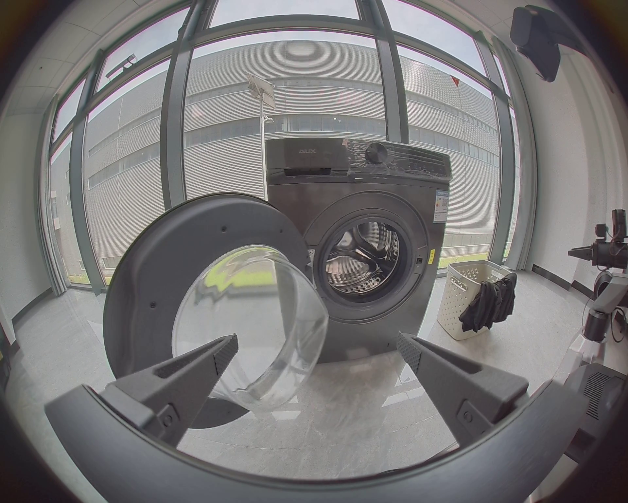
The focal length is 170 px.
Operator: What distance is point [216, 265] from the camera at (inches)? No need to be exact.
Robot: 9 in
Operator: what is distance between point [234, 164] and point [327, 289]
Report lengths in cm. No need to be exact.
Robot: 98 cm
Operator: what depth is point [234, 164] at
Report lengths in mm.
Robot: 971 mm
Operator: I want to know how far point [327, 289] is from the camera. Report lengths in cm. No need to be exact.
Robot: 54 cm
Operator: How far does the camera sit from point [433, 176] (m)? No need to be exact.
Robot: 0.44 m
